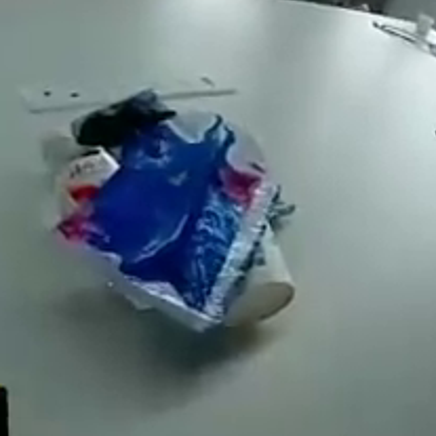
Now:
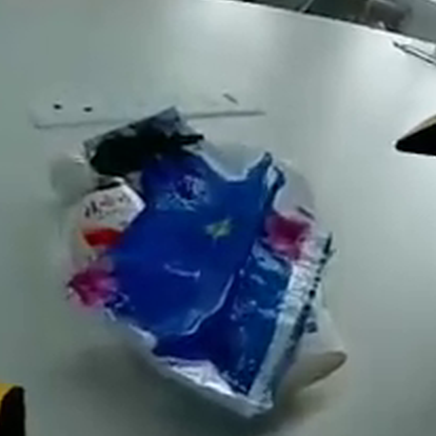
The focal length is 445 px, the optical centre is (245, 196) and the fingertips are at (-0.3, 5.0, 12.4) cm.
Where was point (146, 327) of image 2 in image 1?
[114, 252]
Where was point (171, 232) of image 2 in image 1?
[142, 185]
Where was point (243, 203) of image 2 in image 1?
[199, 158]
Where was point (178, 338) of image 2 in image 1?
[139, 260]
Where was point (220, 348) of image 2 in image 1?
[177, 272]
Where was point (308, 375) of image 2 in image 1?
[261, 307]
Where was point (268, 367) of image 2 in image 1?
[219, 290]
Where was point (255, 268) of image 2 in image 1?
[210, 210]
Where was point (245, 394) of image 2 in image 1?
[198, 310]
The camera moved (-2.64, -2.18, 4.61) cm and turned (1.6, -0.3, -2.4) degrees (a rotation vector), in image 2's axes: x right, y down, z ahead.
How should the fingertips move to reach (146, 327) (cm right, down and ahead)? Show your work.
In image 1: (114, 252)
Lens distortion: small
Corrected for the turn = (114, 252) rotated by (-1.6, 0.3, 2.4) degrees = (114, 259)
Parallax in y = 259 - 327 = -68 px
Pixels from centre = 259 - 196 = 63 px
Depth = (focal length * move down - pixels from centre * move ahead) / parallax = (445 * (-2.18) - 63 * 4.61) / (-68) = (-970.1 - 290.43) / (-68) = -1260.53 / (-68) = 18.5 cm
Right of the camera: about -4.3 cm
Down from the camera: about 5.7 cm
Offset = (right, down, depth) - fingertips = (-4.3, 5.7, 18.5) - (-0.3, 5.0, 12.4) = (-4.0, 0.7, 6.1) cm
Is that point where the fingertips would close? no
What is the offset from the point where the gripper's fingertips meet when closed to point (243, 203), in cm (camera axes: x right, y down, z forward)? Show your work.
In image 1: (199, 158)
Lens distortion: small
Corrected for the turn = (199, 158) rotated by (-1.6, 0.3, 2.4) degrees = (203, 169)
Parallax in x = 203 - 243 = -40 px
Pixels from centre = 203 - 245 = -42 px
Depth = (focal length * move right - pixels from centre * move ahead) / parallax = (445 * (-2.64) - (-42) * 4.61) / (-40) = (-1174.8 - (-193.62)) / (-40) = -981.18 / (-40) = 24.5 cm
Right of the camera = (x - centre x) * depth / focal length = (243 - 245) * 24.5 / 445 = -0.1 cm
Down from the camera = (y - centre y) * depth / focal length = (203 - 196) * 24.5 / 445 = 0.4 cm
Offset = (right, down, depth) - fingertips = (-0.1, 0.4, 24.5) - (-0.3, 5.0, 12.4) = (0.2, -4.6, 12.1) cm
Is that point where the fingertips would close? no
